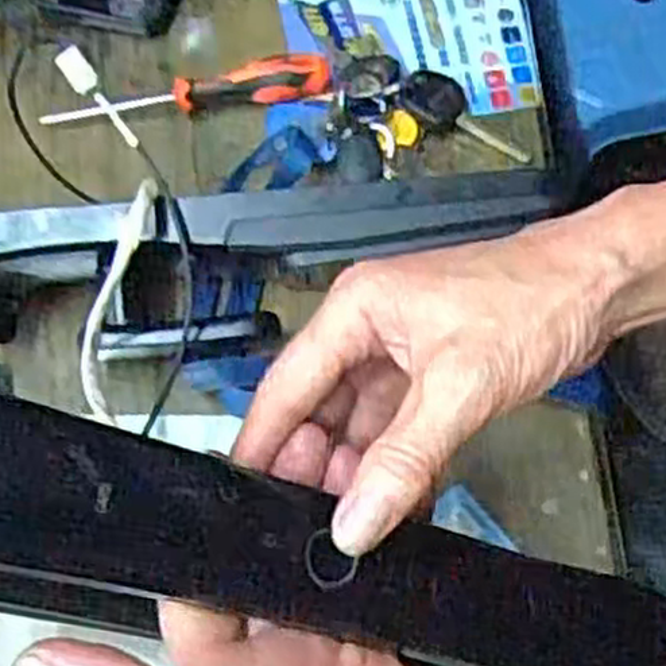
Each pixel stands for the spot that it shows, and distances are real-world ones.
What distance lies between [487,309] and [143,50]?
372 mm

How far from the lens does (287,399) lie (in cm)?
34.1

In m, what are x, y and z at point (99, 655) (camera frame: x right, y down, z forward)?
(-0.060, 0.083, 0.253)

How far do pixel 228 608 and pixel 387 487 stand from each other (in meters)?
0.064

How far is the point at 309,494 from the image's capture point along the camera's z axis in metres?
0.327

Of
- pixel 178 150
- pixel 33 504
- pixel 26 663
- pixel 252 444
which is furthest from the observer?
pixel 178 150

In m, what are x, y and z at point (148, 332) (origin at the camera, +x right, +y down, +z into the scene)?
(-0.087, 0.001, 0.490)

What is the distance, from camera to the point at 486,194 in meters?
0.478

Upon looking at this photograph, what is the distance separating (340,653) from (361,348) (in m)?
0.103

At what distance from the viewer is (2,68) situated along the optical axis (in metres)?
0.620

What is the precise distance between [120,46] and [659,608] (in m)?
0.432

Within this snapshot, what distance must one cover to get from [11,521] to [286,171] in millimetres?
311

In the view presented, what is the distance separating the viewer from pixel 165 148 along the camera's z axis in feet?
1.956

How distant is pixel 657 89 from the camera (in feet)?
3.371

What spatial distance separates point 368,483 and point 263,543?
40 mm

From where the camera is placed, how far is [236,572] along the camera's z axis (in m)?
0.312

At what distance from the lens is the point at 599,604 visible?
0.425 m

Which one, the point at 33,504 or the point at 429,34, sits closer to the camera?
the point at 33,504

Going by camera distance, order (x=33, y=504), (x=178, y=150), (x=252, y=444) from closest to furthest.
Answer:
1. (x=33, y=504)
2. (x=252, y=444)
3. (x=178, y=150)

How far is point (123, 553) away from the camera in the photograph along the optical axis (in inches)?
11.95

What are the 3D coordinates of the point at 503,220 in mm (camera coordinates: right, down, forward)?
(80, -51, 477)
